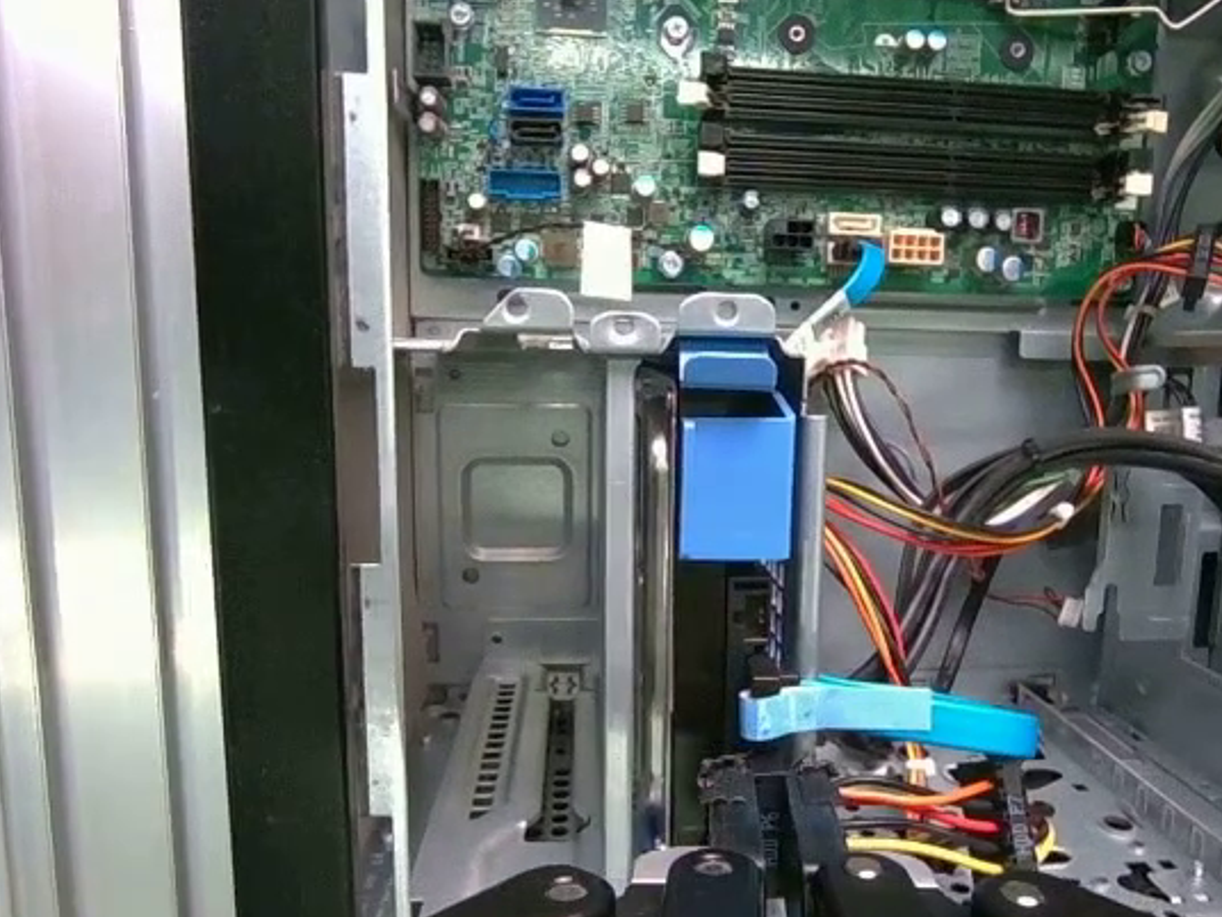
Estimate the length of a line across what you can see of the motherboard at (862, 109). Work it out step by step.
True size ~ 23.7 cm
Edge pixels: (411, 109), (1147, 109)
Size in the image = 1147 - 411 = 736 px
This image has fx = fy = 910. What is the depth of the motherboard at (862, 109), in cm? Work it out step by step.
Depth = focal length * true size / size in the image = 910 * 23.7 / 736 = 29.3 cm
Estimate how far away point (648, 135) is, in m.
0.290
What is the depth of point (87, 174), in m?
0.288
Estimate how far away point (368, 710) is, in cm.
15.2
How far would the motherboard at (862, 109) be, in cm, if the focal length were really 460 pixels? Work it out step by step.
Depth = focal length * true size / size in the image = 460 * 23.7 / 736 = 14.8 cm
